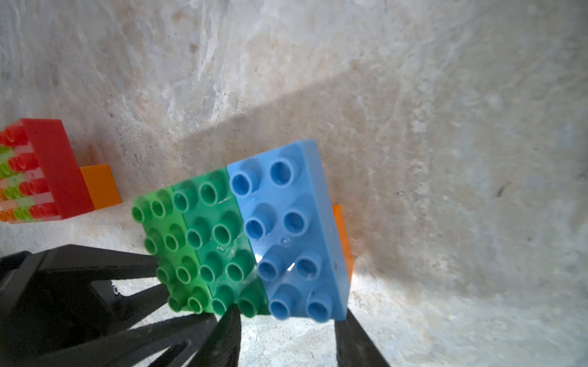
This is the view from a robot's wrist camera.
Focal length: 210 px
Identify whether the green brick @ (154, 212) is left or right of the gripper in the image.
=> Should be left.
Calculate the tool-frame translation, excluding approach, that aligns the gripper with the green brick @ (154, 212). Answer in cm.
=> The alignment correction needed for the green brick @ (154, 212) in the gripper's own frame is 7.3 centimeters to the left and 2.9 centimeters up.
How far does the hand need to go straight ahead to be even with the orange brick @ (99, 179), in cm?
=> 9.0 centimeters.
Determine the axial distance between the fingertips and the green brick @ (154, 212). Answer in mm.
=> That'd be 34 millimeters.
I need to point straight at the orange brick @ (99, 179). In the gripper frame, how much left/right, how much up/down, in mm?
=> It's 151 millimeters to the left and 24 millimeters up in the gripper's frame.
